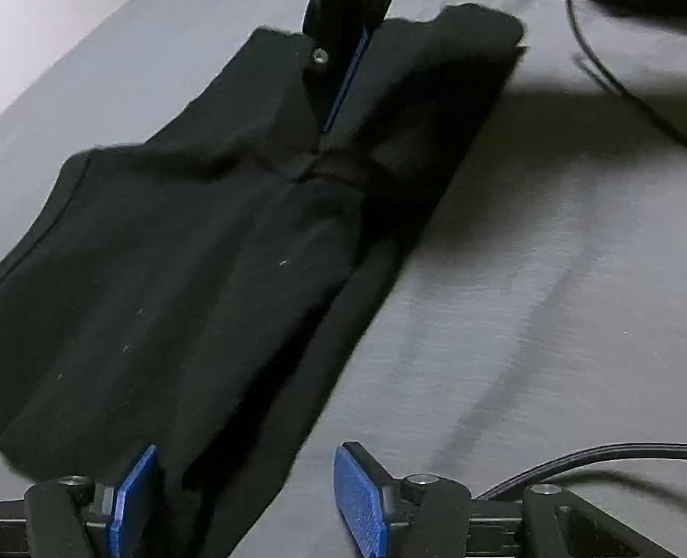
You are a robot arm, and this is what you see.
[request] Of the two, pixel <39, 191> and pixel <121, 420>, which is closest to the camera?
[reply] That would be pixel <121, 420>.
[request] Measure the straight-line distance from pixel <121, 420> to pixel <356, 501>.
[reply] Around 100 mm, point to point.
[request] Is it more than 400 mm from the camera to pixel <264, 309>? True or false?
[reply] False
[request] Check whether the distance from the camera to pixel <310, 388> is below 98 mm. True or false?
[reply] False
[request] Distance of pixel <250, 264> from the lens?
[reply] The depth is 215 mm.
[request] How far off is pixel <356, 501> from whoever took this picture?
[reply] Pixel <356, 501> sits about 120 mm away.
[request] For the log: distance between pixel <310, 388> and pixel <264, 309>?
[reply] My estimate is 33 mm.
